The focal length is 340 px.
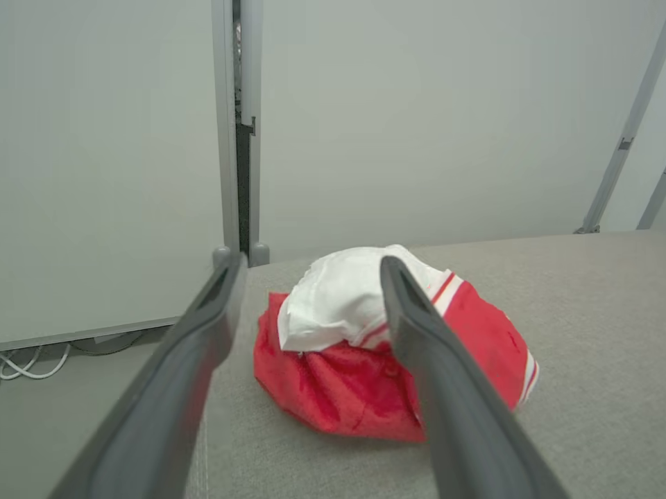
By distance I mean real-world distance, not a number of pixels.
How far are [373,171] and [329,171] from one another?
10.4cm

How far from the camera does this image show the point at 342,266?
0.23m

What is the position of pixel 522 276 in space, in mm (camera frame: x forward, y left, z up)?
(421, -229, -33)

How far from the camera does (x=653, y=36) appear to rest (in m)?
0.85

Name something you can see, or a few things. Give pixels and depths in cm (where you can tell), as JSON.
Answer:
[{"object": "large grey upholstered cushion seat", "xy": [638, 346], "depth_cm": 31.5}, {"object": "white cable", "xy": [1, 375]}]

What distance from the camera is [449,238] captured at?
93.0 centimetres

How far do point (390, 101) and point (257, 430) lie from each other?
0.64m

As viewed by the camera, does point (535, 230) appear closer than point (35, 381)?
No

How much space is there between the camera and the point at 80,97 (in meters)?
0.50

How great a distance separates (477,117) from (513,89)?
0.11 meters

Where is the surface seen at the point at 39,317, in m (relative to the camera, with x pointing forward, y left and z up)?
(0.622, 0.572, -0.132)

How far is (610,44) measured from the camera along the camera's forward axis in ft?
2.68

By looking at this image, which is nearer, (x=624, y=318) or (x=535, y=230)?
(x=624, y=318)

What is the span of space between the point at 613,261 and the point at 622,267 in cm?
2.1

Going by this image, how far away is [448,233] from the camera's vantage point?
3.031ft

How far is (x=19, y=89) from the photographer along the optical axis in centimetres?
46.2

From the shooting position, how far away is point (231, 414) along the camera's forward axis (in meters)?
0.25

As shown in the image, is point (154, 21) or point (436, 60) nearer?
point (154, 21)
